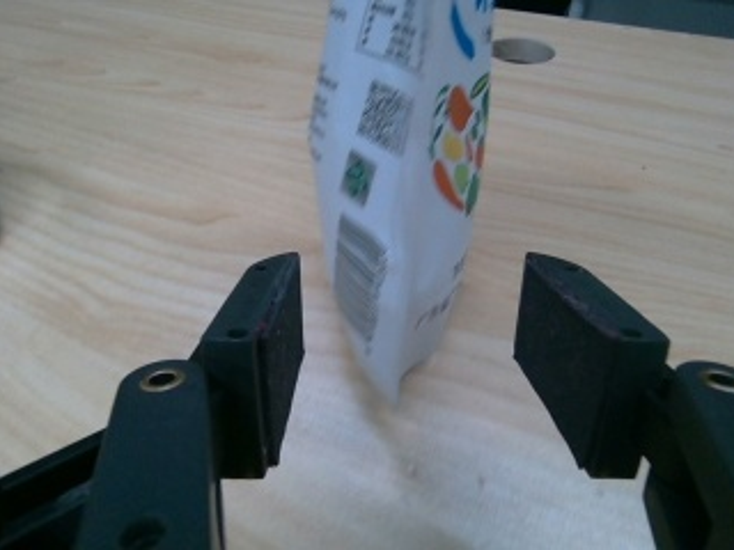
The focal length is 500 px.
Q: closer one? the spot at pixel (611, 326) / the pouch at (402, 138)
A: the spot at pixel (611, 326)
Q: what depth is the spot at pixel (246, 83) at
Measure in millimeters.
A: approx. 329 millimetres
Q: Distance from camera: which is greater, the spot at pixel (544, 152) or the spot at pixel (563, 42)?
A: the spot at pixel (563, 42)
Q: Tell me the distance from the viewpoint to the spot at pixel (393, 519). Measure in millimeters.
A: approx. 135 millimetres
